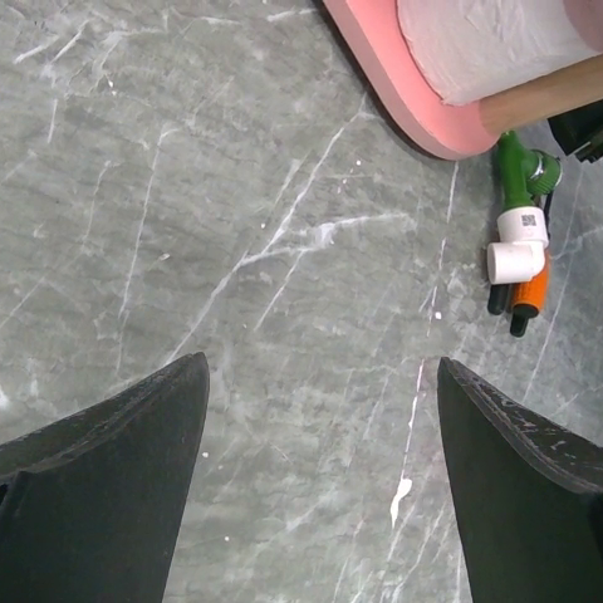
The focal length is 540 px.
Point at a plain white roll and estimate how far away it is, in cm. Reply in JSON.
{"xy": [488, 44], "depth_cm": 33.4}
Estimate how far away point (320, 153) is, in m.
0.341
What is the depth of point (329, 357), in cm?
33.0
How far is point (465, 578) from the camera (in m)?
0.402
